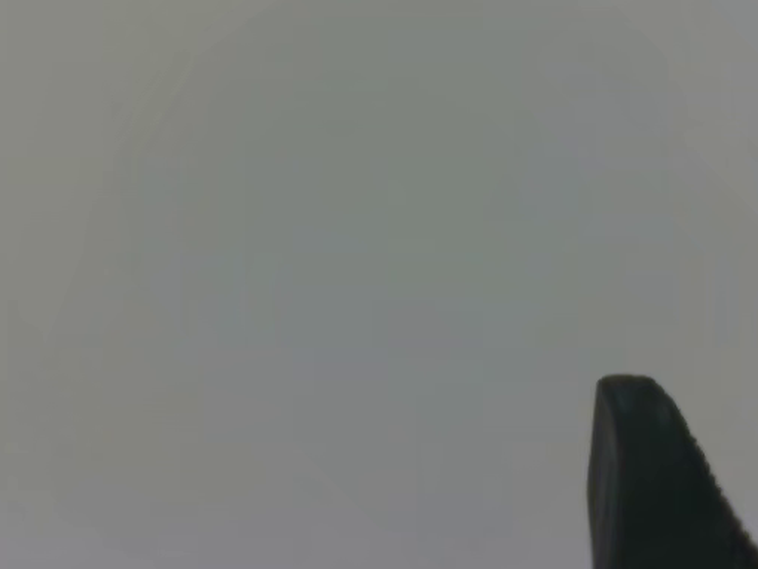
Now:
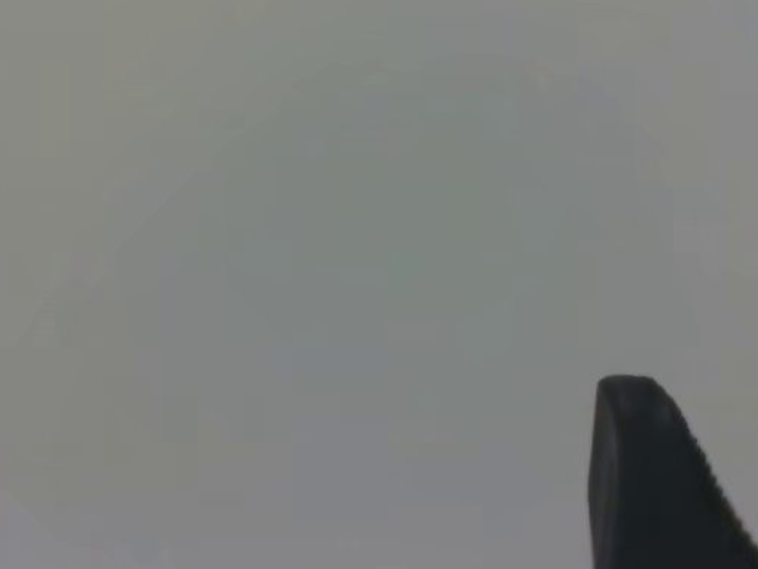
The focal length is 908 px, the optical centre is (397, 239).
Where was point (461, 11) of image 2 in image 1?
out of view
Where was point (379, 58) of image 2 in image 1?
out of view
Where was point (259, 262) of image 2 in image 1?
out of view
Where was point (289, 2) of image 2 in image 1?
out of view
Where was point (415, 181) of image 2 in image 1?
out of view
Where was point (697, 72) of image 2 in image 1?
out of view
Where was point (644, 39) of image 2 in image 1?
out of view
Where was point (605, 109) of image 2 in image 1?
out of view
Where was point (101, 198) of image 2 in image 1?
out of view
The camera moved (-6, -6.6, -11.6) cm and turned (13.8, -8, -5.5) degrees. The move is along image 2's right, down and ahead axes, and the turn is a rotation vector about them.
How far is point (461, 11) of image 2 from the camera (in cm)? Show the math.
Same point in image 1: out of view, so can't triangulate
Depth ≈ 38.8 cm
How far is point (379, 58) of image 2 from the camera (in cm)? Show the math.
Same point in image 1: out of view, so can't triangulate
Depth ≈ 38.6 cm
